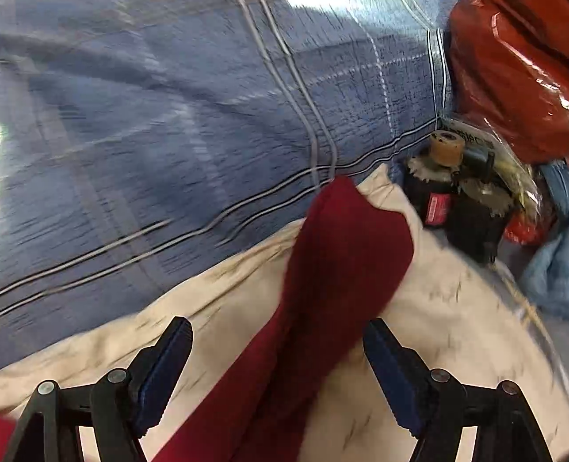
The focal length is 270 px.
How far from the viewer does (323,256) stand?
0.578 feet

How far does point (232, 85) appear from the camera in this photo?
0.14 metres

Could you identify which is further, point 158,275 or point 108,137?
point 158,275

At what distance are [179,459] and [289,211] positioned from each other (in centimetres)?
17.4

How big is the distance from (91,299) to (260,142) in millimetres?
160

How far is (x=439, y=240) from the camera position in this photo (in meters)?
0.20

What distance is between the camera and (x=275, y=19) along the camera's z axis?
0.429ft

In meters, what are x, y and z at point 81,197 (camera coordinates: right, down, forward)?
(-0.114, -0.021, 0.122)

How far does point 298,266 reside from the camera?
173mm

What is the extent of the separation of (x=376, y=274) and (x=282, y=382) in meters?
0.09

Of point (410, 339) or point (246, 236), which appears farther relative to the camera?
point (246, 236)

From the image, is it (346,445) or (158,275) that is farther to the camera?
(158,275)

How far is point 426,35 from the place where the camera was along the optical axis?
18.2 cm

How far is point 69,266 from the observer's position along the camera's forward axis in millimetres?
135

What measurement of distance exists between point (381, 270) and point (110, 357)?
0.20 m

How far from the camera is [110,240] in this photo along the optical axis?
0.465ft

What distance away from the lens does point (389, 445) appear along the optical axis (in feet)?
0.33

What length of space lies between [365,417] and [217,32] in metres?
0.23

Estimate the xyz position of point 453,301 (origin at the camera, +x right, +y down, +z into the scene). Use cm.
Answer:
(11.7, 4.6, 15.7)

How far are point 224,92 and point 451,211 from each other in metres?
0.19

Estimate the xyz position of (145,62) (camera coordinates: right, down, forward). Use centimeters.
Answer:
(-7.2, -9.1, 11.0)
